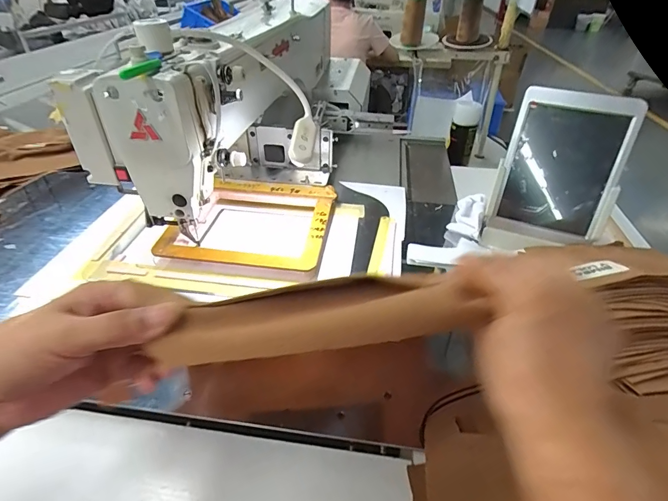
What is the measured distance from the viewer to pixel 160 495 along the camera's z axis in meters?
0.355

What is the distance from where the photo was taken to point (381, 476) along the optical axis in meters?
0.372

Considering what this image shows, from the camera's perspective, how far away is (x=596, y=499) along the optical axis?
7.07 inches

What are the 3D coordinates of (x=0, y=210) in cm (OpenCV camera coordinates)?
(-55.1, -6.6, 64.2)

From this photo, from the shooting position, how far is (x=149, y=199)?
485 millimetres

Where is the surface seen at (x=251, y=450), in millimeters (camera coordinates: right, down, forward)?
(-81, 196, 379)

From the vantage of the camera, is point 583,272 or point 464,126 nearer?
point 583,272

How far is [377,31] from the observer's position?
1.923 metres

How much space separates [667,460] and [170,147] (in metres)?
0.574

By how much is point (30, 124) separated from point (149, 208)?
37.87 inches

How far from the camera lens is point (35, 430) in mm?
376

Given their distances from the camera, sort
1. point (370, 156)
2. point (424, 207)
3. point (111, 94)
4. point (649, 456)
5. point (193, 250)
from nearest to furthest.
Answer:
1. point (649, 456)
2. point (111, 94)
3. point (193, 250)
4. point (424, 207)
5. point (370, 156)

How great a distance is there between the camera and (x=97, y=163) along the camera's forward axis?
1.534 feet

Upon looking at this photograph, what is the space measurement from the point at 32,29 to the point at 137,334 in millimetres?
1994

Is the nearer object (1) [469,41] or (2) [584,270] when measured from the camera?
(2) [584,270]

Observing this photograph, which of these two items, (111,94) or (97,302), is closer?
(97,302)

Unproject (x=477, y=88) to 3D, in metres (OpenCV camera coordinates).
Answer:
(0.386, -0.435, 1.044)

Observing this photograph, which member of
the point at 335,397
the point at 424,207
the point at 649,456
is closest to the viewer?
the point at 649,456

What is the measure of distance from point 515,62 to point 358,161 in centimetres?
163.3

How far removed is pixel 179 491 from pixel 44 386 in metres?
0.203

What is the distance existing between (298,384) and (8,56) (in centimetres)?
203.3

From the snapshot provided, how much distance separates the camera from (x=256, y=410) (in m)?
0.468

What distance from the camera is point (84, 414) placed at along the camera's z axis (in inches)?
15.65
